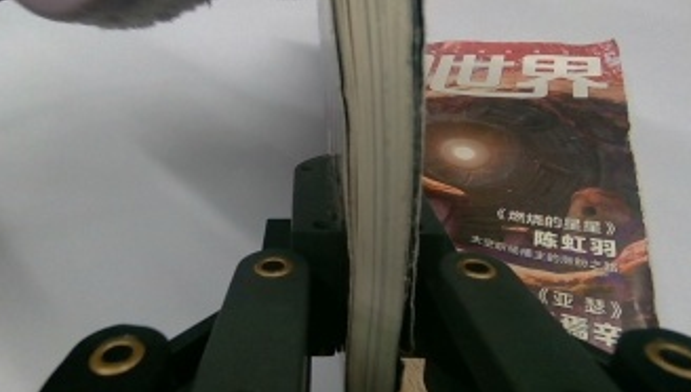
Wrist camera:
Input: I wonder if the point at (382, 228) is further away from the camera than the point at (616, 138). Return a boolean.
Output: False
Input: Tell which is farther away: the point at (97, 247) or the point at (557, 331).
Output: The point at (97, 247)
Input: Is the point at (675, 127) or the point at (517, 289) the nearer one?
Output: The point at (517, 289)
